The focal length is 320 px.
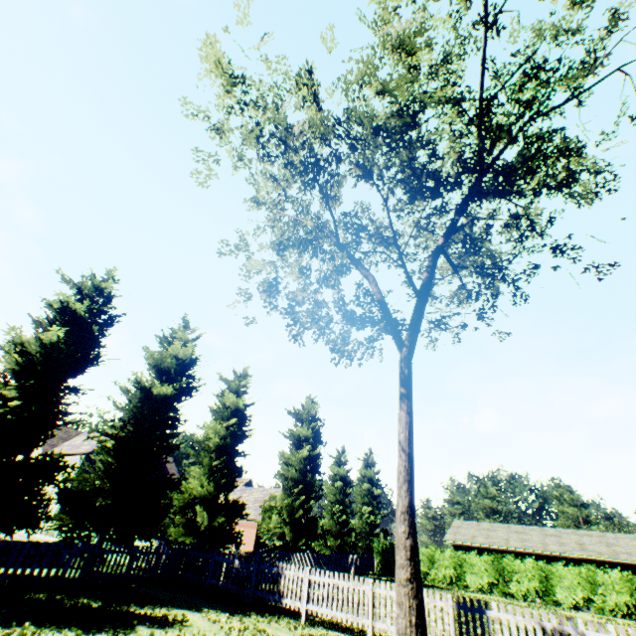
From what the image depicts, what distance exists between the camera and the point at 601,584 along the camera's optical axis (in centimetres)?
2414

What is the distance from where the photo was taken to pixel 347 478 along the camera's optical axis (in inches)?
1286

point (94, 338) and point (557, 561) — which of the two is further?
point (557, 561)

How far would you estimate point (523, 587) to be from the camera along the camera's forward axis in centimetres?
2602

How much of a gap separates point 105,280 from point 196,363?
21.3 ft

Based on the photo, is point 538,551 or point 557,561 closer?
point 557,561

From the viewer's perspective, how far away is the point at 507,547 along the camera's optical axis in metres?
29.4

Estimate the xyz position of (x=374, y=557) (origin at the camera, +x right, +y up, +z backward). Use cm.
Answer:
(571, -2439, -3231)

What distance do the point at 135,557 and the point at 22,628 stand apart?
685 centimetres

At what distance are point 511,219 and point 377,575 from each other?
104 ft

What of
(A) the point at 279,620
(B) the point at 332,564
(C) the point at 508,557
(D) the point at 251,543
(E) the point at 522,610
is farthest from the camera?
(D) the point at 251,543

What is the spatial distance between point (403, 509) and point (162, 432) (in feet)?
42.0

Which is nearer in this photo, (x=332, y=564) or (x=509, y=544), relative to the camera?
(x=332, y=564)

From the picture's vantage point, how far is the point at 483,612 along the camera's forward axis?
867cm

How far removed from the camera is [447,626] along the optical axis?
8.92 meters

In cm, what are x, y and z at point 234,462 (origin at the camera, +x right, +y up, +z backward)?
(-545, -938, -2062)

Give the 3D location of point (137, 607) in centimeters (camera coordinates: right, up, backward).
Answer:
(-545, -875, -961)

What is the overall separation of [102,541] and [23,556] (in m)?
3.72

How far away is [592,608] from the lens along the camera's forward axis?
2373 centimetres

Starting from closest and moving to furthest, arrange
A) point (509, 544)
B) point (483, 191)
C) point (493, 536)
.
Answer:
point (483, 191)
point (509, 544)
point (493, 536)

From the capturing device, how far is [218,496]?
763 inches

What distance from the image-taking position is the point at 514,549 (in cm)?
3002

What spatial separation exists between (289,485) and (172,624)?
21319 mm
